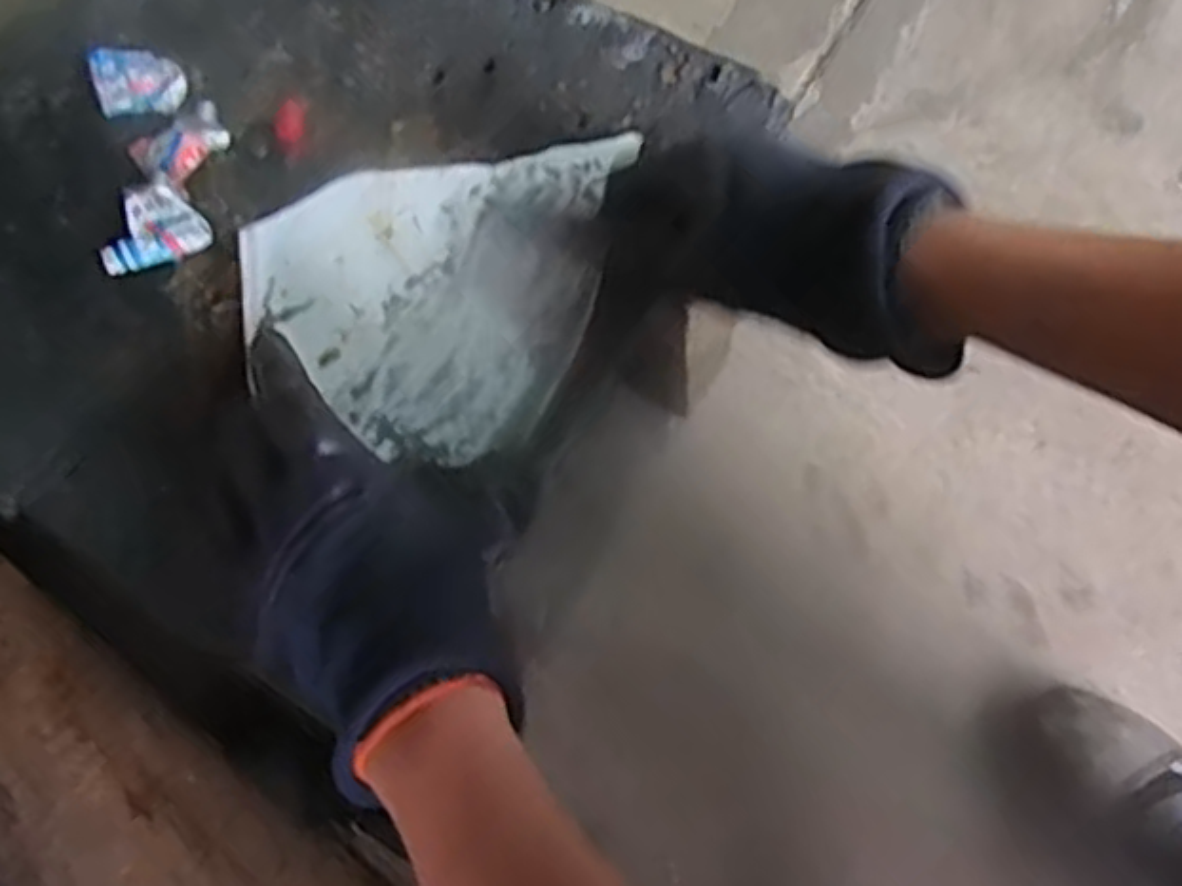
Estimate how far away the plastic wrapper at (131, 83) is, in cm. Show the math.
Endpoints: (91, 82), (187, 82)
Real size ≈ 4.3 cm
Size in pixels = 187 - 91 = 96 px
Focal length ≈ 1110 px
Depth = focal length * real size / size in pixels = 1110 * 4.3 / 96 = 49.7 cm
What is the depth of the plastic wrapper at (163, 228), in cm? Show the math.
Endpoints: (99, 258), (209, 222)
Real size ≈ 5.0 cm
Size in pixels = sqrt((209 - 99)^2 + (258 - 222)^2) = 116 px
Depth = focal length * real size / size in pixels = 1110 * 5.0 / 116 = 47.8 cm
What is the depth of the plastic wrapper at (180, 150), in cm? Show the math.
Endpoints: (144, 175), (224, 127)
Real size ≈ 4.2 cm
Size in pixels = sqrt((224 - 144)^2 + (175 - 127)^2) = 93 px
Depth = focal length * real size / size in pixels = 1110 * 4.2 / 93 = 50.1 cm
